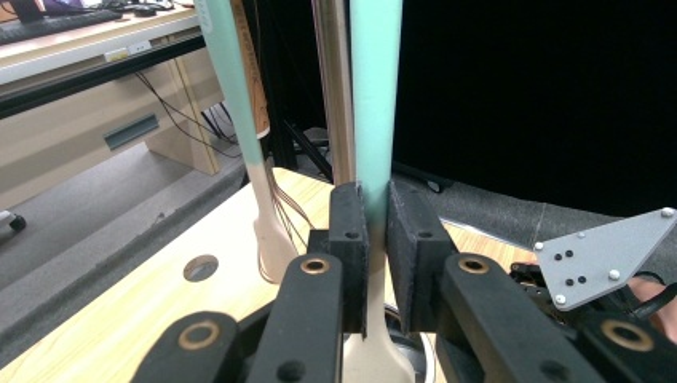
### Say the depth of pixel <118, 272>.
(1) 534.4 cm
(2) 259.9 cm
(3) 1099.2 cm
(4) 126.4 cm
4

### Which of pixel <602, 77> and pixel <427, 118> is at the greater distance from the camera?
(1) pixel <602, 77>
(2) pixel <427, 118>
2

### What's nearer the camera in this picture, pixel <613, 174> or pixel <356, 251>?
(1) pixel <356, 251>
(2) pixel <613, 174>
1

